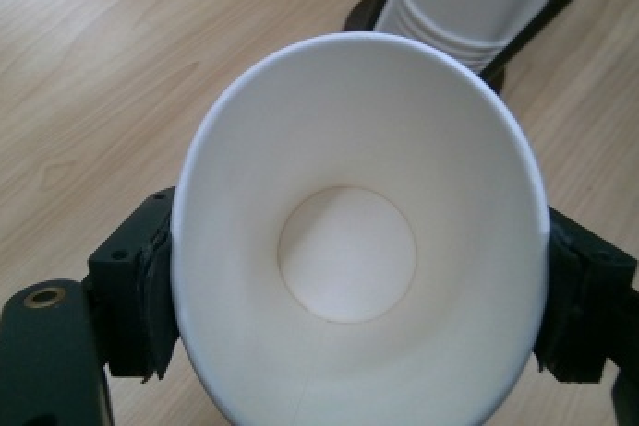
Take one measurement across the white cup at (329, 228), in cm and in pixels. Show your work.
Actual size ≈ 7.3 cm
Endpoints: (172, 230), (547, 227)
Size in the image = sqrt((547 - 172)^2 + (230 - 227)^2) = 375 px
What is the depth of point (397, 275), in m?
0.12
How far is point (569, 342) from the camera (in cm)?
7.0
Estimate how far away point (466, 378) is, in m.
0.08
